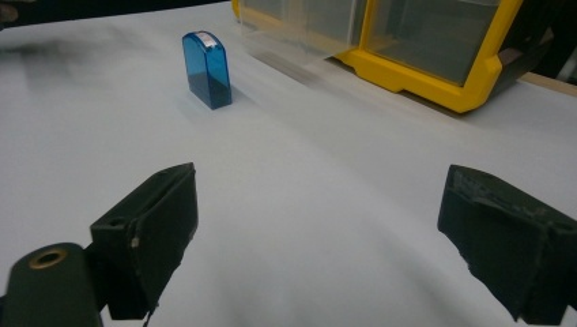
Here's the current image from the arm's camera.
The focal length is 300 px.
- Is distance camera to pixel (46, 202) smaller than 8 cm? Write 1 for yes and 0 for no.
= 0
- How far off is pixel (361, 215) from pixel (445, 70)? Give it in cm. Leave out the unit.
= 17.7
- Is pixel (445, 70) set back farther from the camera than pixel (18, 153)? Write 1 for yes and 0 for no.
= 1
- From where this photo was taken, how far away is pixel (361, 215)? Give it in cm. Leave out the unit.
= 18.0
